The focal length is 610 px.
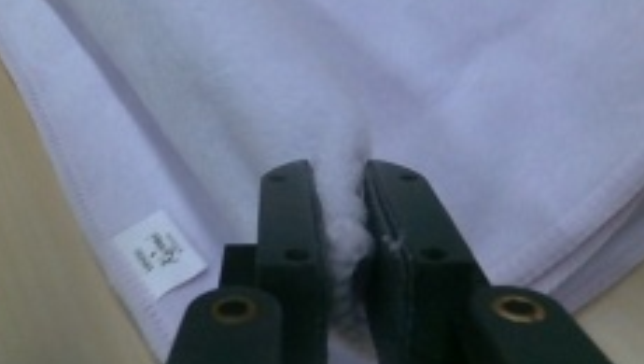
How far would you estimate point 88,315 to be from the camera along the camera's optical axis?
0.193 meters

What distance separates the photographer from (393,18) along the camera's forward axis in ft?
0.680

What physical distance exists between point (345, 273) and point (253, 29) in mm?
98

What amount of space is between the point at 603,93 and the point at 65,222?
0.586ft

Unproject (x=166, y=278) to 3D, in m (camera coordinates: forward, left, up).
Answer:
(0.179, 0.046, -0.029)

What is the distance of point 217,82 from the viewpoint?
0.161m

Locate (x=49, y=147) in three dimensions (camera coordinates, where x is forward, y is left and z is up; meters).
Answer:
(0.221, 0.102, 0.013)

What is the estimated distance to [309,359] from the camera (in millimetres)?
78

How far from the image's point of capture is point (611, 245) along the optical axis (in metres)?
0.165

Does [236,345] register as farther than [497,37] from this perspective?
No

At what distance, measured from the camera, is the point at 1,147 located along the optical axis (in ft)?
0.807

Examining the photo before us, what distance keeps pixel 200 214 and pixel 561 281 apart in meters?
0.102

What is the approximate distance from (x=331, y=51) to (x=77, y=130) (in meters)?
0.096

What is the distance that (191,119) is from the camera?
0.169 meters

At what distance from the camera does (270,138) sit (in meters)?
0.130

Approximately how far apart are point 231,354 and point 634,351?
130 millimetres

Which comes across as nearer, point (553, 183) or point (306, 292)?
point (306, 292)

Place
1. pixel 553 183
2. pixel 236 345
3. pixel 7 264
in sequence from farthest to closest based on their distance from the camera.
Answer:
1. pixel 7 264
2. pixel 553 183
3. pixel 236 345

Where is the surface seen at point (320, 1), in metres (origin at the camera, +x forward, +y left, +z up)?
(0.221, 0.001, 0.066)

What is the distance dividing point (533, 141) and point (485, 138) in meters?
0.013

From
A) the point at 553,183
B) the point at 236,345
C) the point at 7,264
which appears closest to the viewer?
the point at 236,345

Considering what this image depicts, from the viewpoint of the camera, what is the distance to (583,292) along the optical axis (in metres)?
0.160
